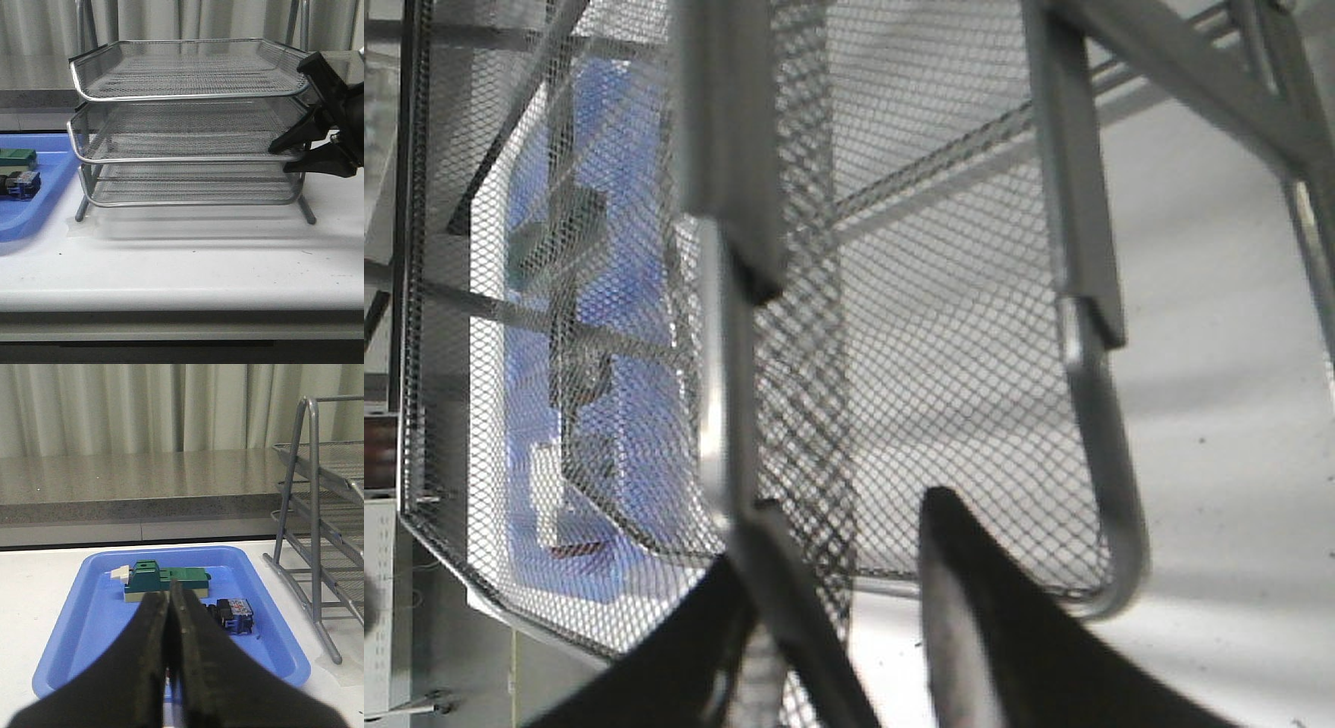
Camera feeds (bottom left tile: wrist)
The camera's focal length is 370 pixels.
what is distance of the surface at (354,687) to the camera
380 millimeters

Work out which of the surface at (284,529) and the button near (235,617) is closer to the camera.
The button near (235,617)

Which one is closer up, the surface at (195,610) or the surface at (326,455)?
The surface at (195,610)

